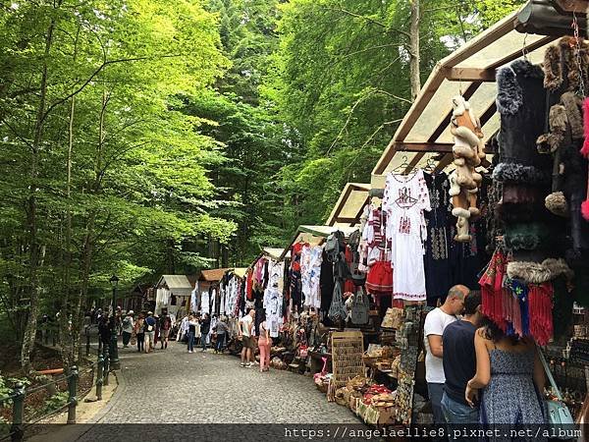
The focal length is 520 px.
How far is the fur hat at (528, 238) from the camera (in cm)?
310.4
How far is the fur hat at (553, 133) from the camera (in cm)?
288.9
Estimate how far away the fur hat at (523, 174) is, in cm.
308.8
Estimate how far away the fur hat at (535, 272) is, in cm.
302.3
